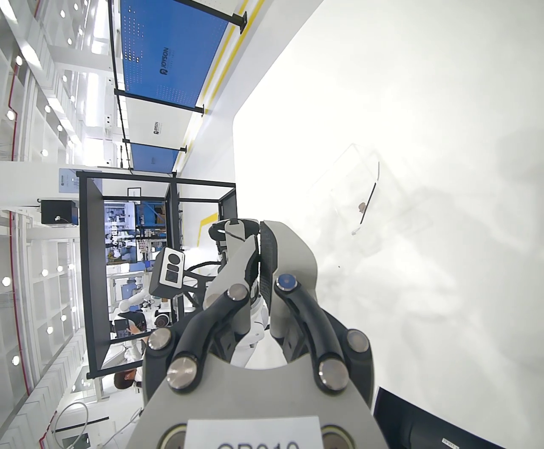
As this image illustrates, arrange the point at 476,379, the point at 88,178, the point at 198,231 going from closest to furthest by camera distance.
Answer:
the point at 476,379 → the point at 88,178 → the point at 198,231

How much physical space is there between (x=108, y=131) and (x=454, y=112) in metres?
6.075

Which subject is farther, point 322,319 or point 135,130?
point 135,130

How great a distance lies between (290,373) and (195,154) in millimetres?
4686

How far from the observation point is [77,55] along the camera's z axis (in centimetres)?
335.3

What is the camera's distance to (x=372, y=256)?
10.64 inches

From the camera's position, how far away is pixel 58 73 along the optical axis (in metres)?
3.532

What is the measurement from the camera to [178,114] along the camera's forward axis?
3646 millimetres

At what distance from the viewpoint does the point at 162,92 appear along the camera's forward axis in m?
3.056

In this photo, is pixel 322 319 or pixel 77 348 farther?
pixel 77 348

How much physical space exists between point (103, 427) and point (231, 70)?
6016 mm

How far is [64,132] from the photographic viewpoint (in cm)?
417.8

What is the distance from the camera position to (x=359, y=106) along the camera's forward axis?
27.6 cm

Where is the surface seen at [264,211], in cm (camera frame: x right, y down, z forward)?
(-0.6, -4.4, 51.1)

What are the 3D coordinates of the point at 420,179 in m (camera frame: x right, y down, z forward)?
(0.171, -0.057, 0.216)

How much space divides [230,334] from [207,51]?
3.563 m

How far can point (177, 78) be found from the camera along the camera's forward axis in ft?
9.341

